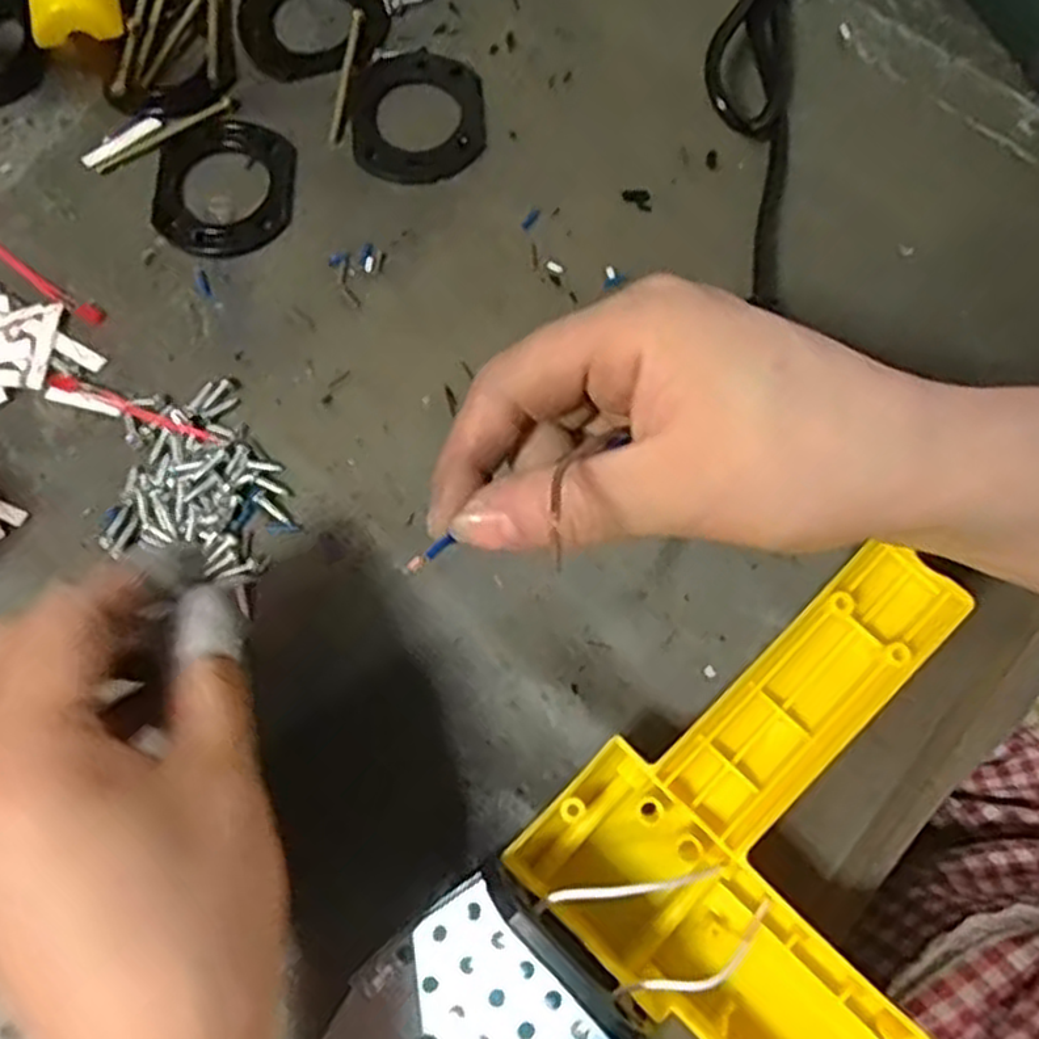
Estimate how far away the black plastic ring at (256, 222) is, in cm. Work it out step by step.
Edges: (155, 187), (294, 187)
Actual size ≈ 5.3 cm
Apparent size = 294 - 155 = 139 px
Focal length ≈ 900 px
Depth = focal length × actual size / apparent size = 900 × 5.3 / 139 = 34.3 cm
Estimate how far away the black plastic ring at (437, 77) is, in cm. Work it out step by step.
Edges: (349, 117), (485, 117)
Actual size ≈ 5.3 cm
Apparent size = 485 - 349 = 136 px
Depth = focal length × actual size / apparent size = 900 × 5.3 / 136 = 35.1 cm
